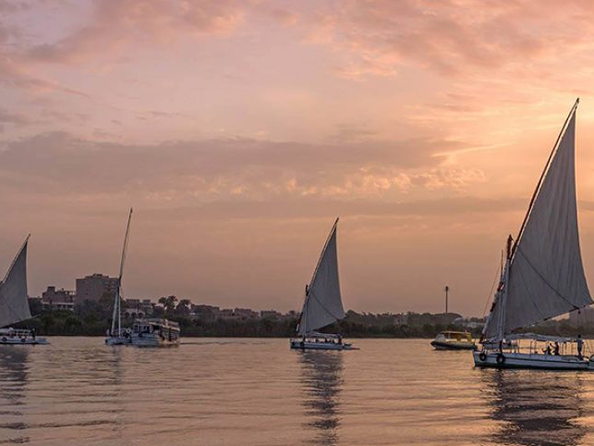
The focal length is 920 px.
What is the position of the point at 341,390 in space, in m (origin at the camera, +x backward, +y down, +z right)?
(-54.78, 9.99, 2.64)

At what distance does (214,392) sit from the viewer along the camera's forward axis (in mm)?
52826

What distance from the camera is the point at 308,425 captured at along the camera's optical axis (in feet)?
121

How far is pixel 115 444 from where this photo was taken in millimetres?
30981

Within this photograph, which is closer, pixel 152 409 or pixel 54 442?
pixel 54 442

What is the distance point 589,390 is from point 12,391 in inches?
1378

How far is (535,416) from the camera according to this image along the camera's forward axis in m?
41.7

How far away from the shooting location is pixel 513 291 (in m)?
73.7

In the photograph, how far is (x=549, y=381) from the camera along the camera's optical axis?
216 feet

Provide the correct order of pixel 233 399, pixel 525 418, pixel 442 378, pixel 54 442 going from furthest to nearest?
pixel 442 378 → pixel 233 399 → pixel 525 418 → pixel 54 442

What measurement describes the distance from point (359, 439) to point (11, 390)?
87.3 feet

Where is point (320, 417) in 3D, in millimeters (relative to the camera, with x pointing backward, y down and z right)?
(-39432, 8336, 992)

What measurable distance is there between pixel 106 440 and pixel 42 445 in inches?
89.5

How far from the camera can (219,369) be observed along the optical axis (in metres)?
79.4

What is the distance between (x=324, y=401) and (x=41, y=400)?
1422cm

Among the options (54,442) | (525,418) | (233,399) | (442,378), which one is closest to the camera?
(54,442)

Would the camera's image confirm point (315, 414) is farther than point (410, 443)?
Yes

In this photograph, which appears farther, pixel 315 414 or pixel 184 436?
pixel 315 414

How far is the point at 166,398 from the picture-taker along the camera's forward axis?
48850mm

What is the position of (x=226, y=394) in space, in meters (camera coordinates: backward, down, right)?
(-51.48, 9.55, -3.91)

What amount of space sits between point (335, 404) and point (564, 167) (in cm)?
3436

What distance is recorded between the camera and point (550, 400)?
5050 cm

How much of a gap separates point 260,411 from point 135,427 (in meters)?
8.02
